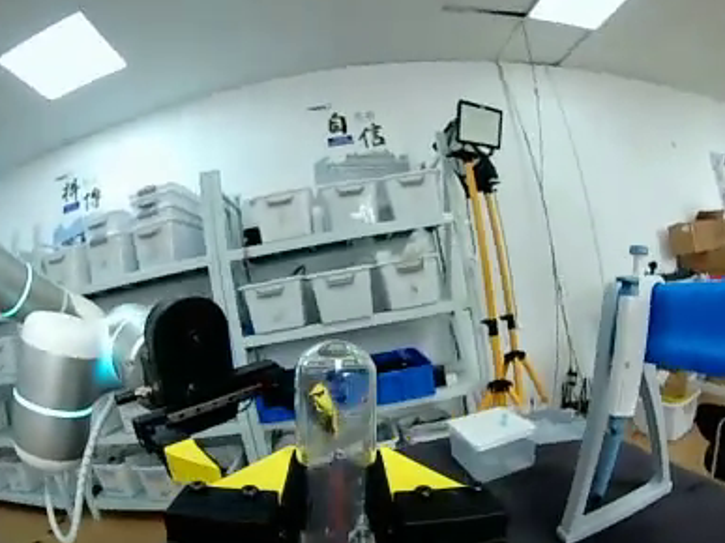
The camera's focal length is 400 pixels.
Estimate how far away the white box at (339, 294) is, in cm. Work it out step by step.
Real size ~ 26.0 cm
Opposite edges: (315, 299), (372, 289)
Apparent size = sqrt((372 - 315)**2 + (299 - 289)**2) = 58 px
Distance from the camera = focal length * real size / apparent size = 400 * 26.0 / 58 = 179.3 cm
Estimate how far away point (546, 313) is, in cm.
237.9
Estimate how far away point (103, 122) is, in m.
2.297
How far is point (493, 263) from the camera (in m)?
2.277
